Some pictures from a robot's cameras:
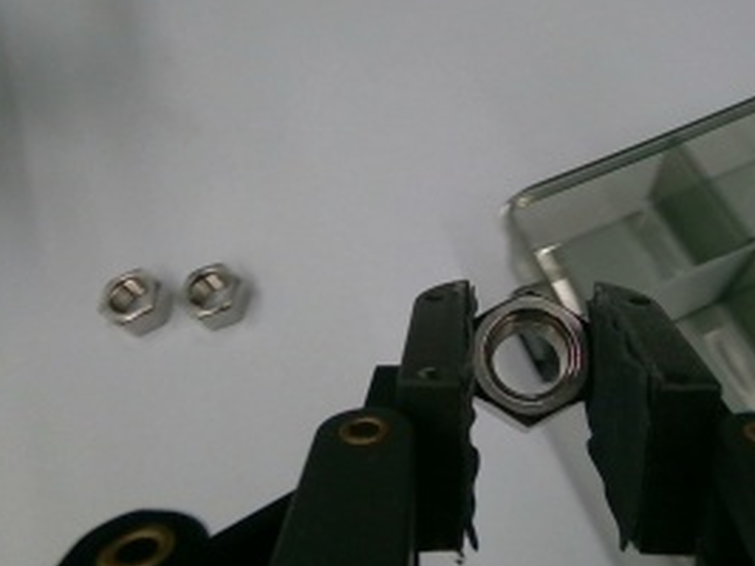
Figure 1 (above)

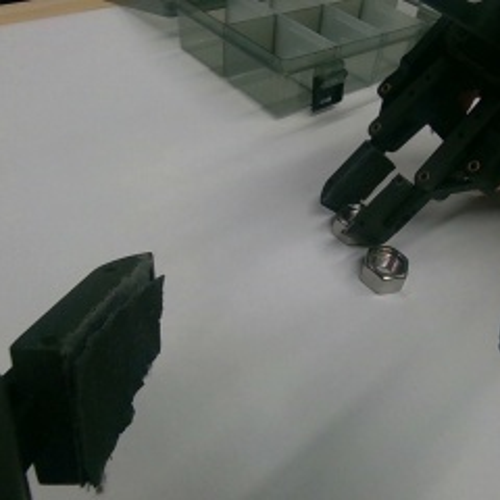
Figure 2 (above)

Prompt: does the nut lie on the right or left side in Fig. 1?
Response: left

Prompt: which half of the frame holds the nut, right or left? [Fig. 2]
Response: right

